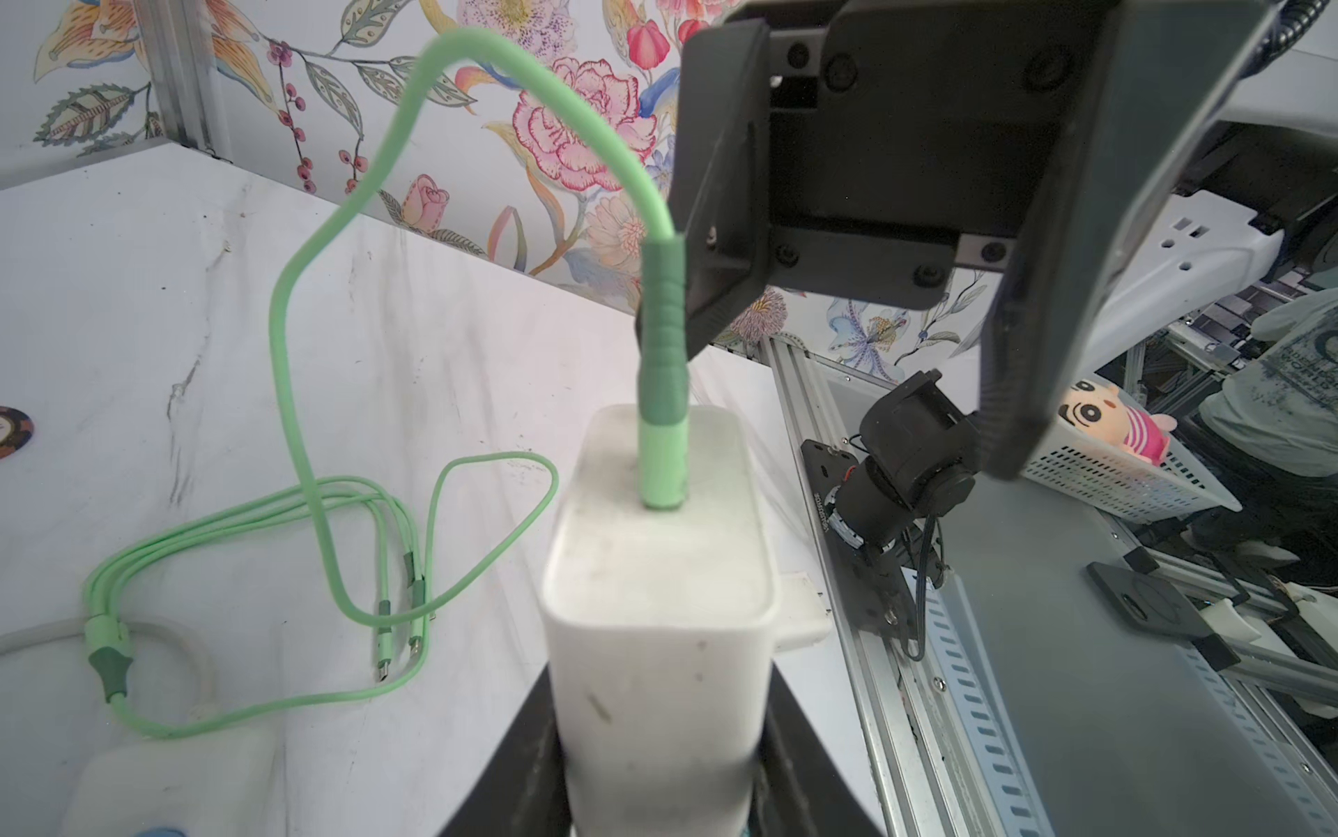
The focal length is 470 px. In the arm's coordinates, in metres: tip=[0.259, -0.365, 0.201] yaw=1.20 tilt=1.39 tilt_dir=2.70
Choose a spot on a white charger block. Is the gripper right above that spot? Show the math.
White charger block: at (659, 579)
Spot straight below the gripper: (663, 673)
Error right in the image ≈ -0.017 m
Error up in the image ≈ -0.010 m (as if seen from straight overhead; perspective puts the point's pixel above the landing spot)
Image right, in the arm's axes = (cos(yaw), sin(yaw)) = (cos(1.20), sin(1.20)) = (0.362, 0.932)
Image up, in the arm's axes = (-sin(yaw), cos(yaw)) = (-0.932, 0.362)
Move = error right × image right + error up × image up = -0.017 × (0.362, 0.932) + (-0.010) × (-0.932, 0.362) = (0.003, -0.019) m
Target = tip + move = (0.259, -0.365) + (0.003, -0.019) = (0.262, -0.384) m
Distance to move = √(0.003² + (-0.019)²) = 0.019 m
Lined up (within 0.02 m)? 0.019 < 0.02, so yes
